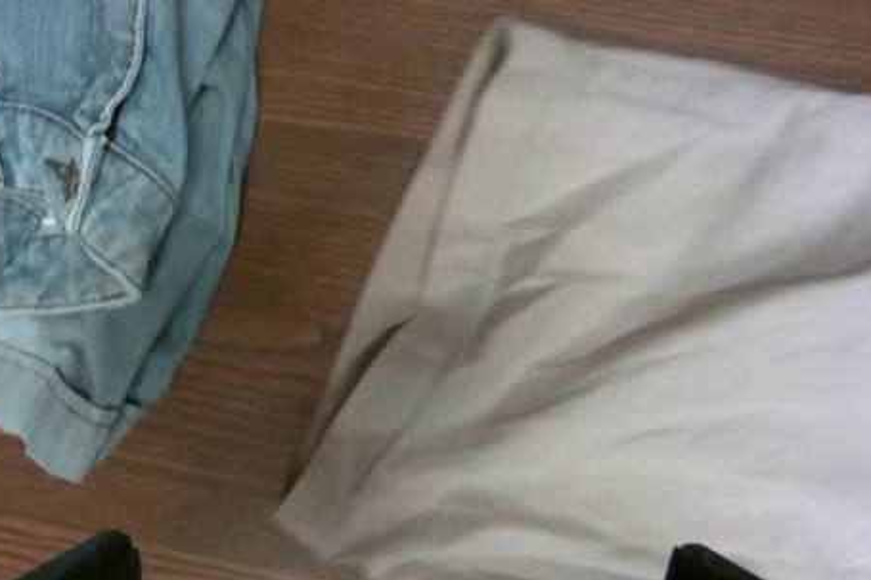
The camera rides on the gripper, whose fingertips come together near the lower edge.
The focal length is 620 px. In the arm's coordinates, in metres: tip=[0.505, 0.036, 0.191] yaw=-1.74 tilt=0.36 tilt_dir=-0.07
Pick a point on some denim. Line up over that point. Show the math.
Denim: pixel (22, 133)
Spot straight below the gripper: (418, 376)
Offset right in the image ≈ -0.167 m
Offset up in the image ≈ 0.104 m
Image right, in the arm's axes = (cos(yaw), sin(yaw)) = (cos(-1.74), sin(-1.74)) = (-0.168, -0.986)
Image up, in the arm's axes = (-sin(yaw), cos(yaw)) = (0.986, -0.168)
Move = offset right × image right + offset up × image up = -0.167 × (-0.168, -0.986) + 0.104 × (0.986, -0.168) = (0.131, 0.147) m
New position = tip + move = (0.505, 0.036) + (0.131, 0.147) = (0.636, 0.183) m
Length of the move = √(0.131² + 0.147²) = 0.197 m
Lined up before the move (within 0.02 m)? 0.197 ≥ 0.02, so no
